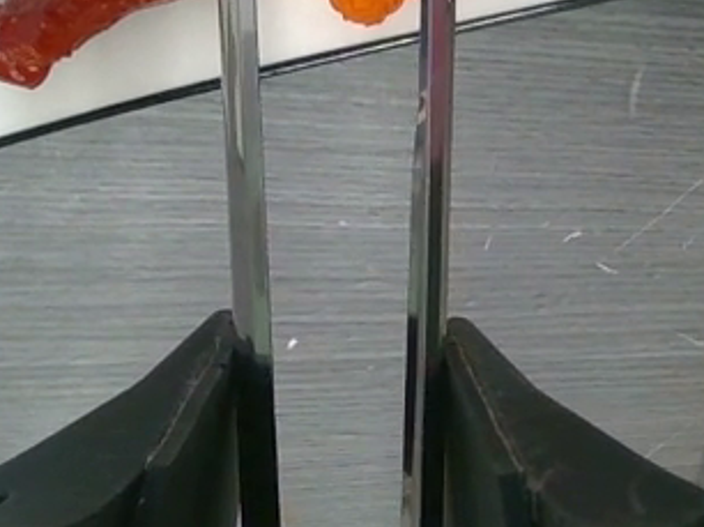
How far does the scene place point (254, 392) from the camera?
0.421 feet

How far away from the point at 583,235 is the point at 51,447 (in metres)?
0.199

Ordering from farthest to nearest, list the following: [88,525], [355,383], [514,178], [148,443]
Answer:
[355,383]
[514,178]
[148,443]
[88,525]

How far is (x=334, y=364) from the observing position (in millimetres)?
271

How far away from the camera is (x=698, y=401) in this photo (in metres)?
0.313

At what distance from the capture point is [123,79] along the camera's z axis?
0.621 feet

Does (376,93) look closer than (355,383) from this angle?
Yes

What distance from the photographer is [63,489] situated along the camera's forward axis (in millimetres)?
77

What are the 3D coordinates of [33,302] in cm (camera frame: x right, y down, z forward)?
(-8.4, 1.0, 23.8)

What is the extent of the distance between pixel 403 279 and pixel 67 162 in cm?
9.7

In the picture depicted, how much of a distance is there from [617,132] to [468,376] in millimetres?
153

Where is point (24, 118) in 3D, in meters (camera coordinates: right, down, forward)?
(-0.068, -0.030, 0.187)

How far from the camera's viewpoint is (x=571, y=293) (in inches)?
10.79

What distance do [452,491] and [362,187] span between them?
12.8 cm

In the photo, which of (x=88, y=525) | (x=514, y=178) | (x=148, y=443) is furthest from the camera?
(x=514, y=178)

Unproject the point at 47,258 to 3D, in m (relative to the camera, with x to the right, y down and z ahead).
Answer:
(-0.078, -0.001, 0.232)

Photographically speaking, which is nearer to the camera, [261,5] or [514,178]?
[261,5]

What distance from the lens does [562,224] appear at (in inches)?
10.19

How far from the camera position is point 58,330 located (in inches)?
9.64

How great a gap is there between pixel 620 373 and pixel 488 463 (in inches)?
8.73

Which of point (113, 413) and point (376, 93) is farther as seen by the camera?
point (376, 93)

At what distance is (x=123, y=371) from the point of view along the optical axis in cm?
25.7

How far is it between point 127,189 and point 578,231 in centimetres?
12.7
